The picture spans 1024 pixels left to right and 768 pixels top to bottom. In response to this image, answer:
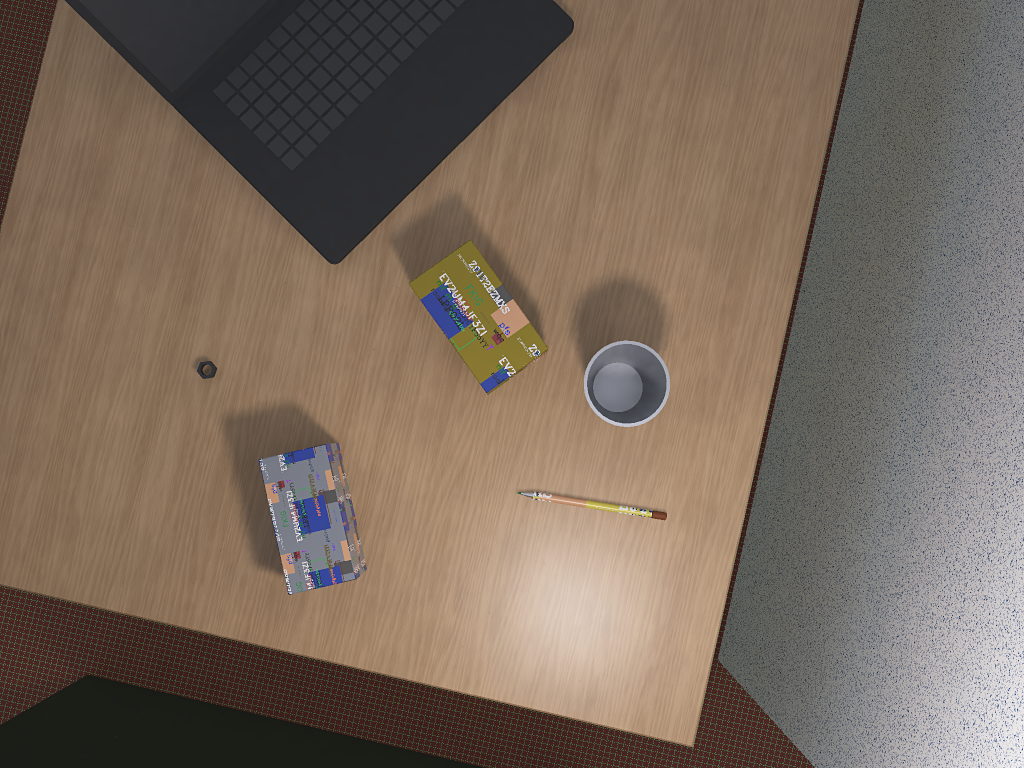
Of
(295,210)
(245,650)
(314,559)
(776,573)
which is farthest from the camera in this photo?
(245,650)

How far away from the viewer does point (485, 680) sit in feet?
3.72

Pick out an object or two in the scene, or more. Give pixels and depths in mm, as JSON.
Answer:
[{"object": "cup", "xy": [626, 383], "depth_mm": 1143}]

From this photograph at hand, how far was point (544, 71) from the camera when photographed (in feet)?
3.80

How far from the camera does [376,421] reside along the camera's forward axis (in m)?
1.15

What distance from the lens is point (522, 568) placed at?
113.9cm

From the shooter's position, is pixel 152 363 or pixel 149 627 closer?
pixel 152 363

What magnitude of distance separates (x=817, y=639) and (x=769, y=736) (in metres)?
0.54

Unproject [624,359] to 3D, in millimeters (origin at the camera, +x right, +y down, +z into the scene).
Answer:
(108, -24, 1125)

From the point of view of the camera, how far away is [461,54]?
114.7 cm

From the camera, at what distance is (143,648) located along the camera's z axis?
1.79 m

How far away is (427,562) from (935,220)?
0.64 metres

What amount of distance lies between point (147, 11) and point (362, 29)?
20.2 centimetres

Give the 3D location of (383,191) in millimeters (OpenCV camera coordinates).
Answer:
(-125, -188, 1142)

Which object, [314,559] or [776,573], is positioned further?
[776,573]

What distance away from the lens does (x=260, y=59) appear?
1147 mm

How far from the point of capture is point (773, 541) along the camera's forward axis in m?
1.61

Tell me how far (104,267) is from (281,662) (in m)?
0.84
